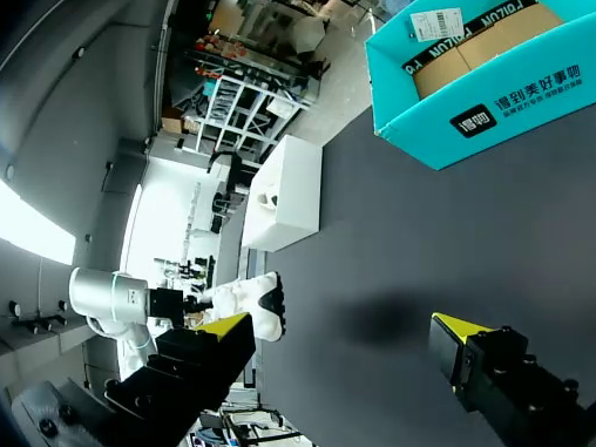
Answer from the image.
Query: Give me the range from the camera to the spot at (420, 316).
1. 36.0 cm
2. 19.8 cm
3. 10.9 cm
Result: 1
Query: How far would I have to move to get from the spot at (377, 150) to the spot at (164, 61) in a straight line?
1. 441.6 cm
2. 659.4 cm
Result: 1
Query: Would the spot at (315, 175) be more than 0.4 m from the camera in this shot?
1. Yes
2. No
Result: 1
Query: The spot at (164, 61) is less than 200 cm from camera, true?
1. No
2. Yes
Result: 1
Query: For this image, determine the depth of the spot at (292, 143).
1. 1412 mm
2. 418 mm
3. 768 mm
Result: 3
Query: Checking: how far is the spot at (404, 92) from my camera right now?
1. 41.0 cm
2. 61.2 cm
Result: 1
